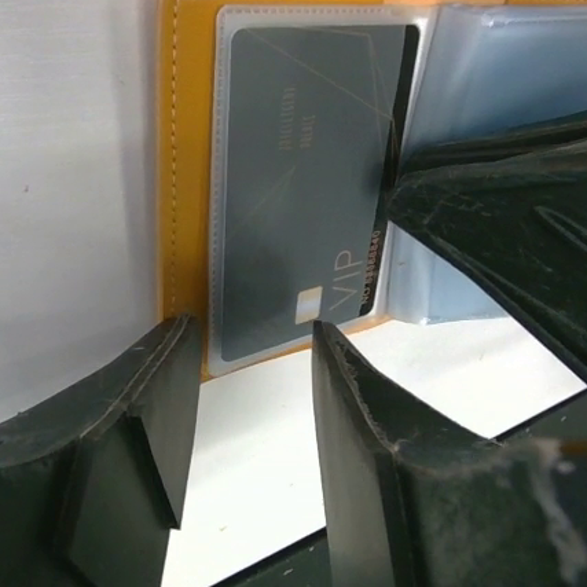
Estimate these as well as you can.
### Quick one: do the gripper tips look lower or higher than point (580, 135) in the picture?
lower

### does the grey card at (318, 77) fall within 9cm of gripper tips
yes

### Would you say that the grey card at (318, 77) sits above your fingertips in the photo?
yes

